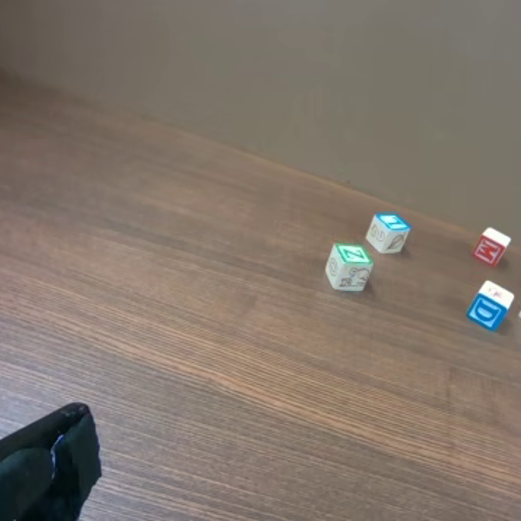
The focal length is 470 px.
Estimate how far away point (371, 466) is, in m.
0.282
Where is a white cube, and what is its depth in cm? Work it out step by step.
Position in the image: (348, 268)
Edge pixels: (349, 243), (349, 290)
Apparent size = 290 − 243 = 47 px
Physical size ≈ 4.2 cm
Distance from the camera = focal length × physical size / apparent size = 470 × 4.2 / 47 = 42.0 cm
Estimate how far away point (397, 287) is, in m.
0.457
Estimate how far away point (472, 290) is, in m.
0.496
